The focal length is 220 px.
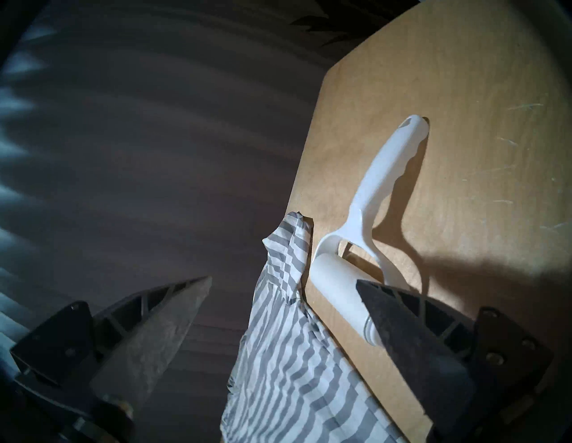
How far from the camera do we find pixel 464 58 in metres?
0.14

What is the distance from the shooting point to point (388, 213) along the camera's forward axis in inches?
8.10

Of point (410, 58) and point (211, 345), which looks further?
point (211, 345)

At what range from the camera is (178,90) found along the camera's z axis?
2.746ft

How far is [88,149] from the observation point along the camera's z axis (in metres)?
0.81

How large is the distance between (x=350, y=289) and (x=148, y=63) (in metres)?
1.12

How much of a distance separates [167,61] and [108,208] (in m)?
0.69

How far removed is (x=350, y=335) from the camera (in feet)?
0.70

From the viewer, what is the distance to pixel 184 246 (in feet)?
3.34

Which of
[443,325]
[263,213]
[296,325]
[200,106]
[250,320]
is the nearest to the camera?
[443,325]

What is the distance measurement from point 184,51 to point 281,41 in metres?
0.43

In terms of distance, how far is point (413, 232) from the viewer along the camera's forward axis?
17.5 centimetres

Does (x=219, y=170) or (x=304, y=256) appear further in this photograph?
(x=219, y=170)

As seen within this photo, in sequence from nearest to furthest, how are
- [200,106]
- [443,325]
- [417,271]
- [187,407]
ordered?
[443,325] < [417,271] < [200,106] < [187,407]

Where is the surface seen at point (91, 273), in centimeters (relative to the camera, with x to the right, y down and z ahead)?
(-92.8, 25.9, 91.3)

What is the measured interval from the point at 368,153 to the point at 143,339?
0.27m

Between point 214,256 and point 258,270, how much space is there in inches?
9.47

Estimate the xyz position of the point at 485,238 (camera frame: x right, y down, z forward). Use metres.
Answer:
(0.129, 0.012, 0.118)

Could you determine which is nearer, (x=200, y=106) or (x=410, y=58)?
(x=410, y=58)

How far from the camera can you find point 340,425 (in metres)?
0.18

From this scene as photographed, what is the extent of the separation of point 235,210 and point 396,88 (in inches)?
35.48

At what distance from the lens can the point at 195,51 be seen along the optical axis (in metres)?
0.81

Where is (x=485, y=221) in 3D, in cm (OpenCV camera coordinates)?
(13.0, 0.1, 12.0)
